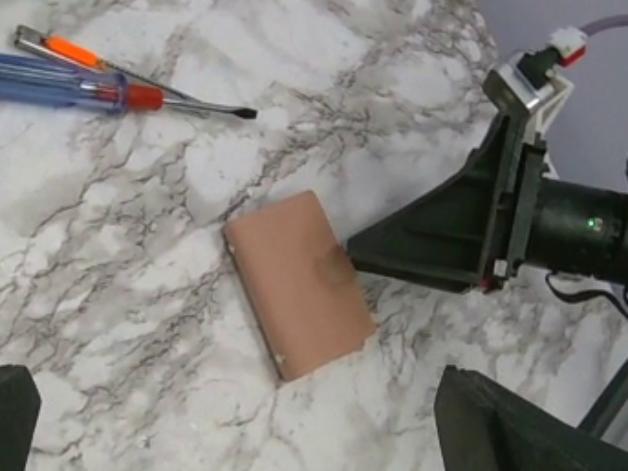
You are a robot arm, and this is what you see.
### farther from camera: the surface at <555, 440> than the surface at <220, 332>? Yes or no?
No.

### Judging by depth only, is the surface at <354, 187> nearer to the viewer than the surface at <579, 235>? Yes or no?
No.

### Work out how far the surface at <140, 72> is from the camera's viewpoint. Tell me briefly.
Roughly 444 mm.

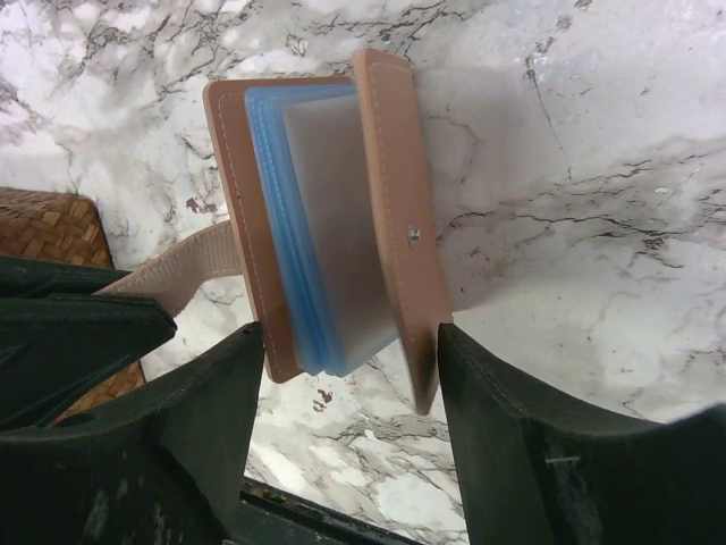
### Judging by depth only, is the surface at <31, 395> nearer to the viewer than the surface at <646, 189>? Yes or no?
Yes.

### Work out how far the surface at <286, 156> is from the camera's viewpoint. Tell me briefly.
Roughly 133 mm.

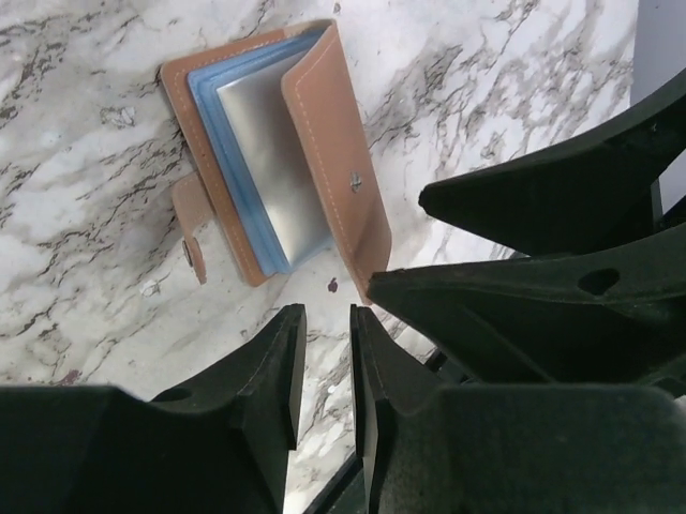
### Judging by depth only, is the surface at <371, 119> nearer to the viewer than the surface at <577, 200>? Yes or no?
No.

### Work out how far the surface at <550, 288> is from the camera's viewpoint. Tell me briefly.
Roughly 114 mm.

